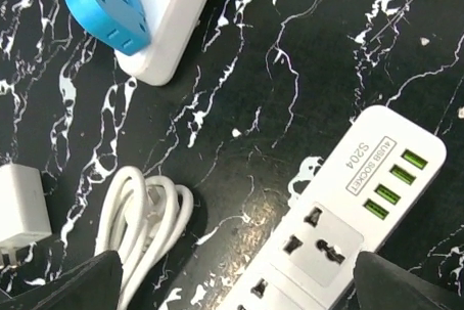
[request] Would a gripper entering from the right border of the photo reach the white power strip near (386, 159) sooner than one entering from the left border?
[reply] Yes.
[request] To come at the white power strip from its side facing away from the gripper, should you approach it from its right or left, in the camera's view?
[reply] Right.
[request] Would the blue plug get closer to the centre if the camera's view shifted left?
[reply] Yes.
